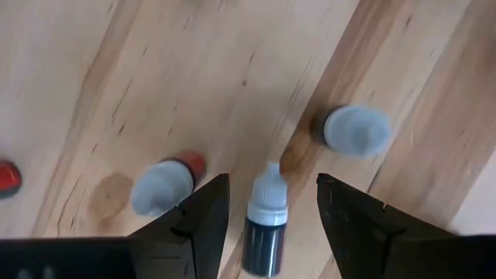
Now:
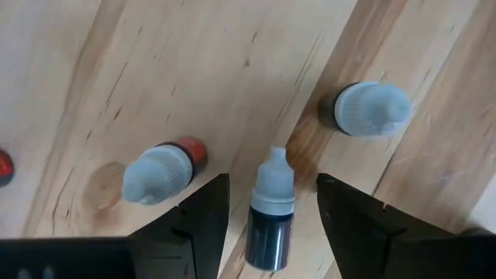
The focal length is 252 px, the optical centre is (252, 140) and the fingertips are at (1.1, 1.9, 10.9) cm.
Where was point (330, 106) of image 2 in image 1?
[320, 125]
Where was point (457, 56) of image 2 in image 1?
[437, 78]
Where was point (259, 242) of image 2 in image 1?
[253, 251]
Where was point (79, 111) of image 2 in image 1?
[86, 124]
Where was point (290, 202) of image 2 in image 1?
[283, 213]
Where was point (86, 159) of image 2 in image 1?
[92, 169]
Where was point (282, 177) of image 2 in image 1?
[275, 190]
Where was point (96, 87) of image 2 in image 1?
[102, 102]
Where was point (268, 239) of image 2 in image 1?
[263, 247]
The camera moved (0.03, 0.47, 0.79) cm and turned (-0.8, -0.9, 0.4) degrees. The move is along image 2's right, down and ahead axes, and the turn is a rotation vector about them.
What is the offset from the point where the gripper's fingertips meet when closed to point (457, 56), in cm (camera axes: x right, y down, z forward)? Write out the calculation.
Match in image 1: (437, 78)
Lens distortion: small
With the camera's turn undone = (437, 78) rotated by (0.8, 0.9, -0.4) degrees = (443, 72)
Parallax in y = 72 - 56 = 16 px
Pixels from centre = 72 - 140 = -68 px
Depth = (focal length × move down - pixels from centre × move ahead) / parallax = (252 × 0.47 - (-68) × 0.79) / 16 = (118.44 - (-53.72)) / 16 = 172.16 / 16 = 10.8 cm
Right of the camera = (x - centre x) × depth / focal length = (457 - 252) × 10.8 / 252 = 8.8 cm
Down from the camera = (y - centre y) × depth / focal length = (56 - 140) × 10.8 / 252 = -3.6 cm
From the fingertips = (right, down, depth) - fingertips = (8.8, -3.6, 10.8) - (1.1, 1.9, 10.9) = (7.7, -5.5, -0.1) cm
Between the fingers? no
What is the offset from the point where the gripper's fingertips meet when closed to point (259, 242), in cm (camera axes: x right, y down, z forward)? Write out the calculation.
Match in image 1: (253, 251)
Lens distortion: small
With the camera's turn undone = (253, 251) rotated by (0.8, 0.9, -0.4) degrees = (258, 247)
Parallax in y = 247 - 242 = 5 px, too small to triangulate
Depth by eye ≈ 9.9 cm
Right of the camera = (x - centre x) × depth / focal length = (259 - 252) × 9.9 / 252 = 0.3 cm
Down from the camera = (y - centre y) × depth / focal length = (242 - 140) × 9.9 / 252 = 4.0 cm
From the fingertips = (right, down, depth) - fingertips = (0.3, 4.0, 9.9) - (1.1, 1.9, 10.9) = (-0.8, 2.1, -1.0) cm
Between the fingers? maybe
